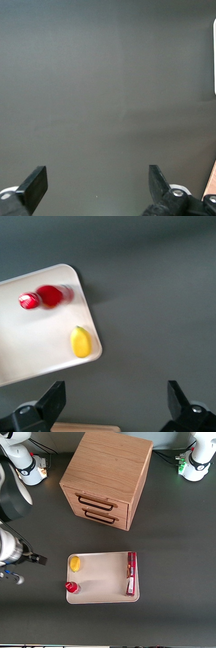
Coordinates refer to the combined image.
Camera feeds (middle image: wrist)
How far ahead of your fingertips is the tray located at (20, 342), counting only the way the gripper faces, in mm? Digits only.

312

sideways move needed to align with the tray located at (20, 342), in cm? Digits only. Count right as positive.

-28.0

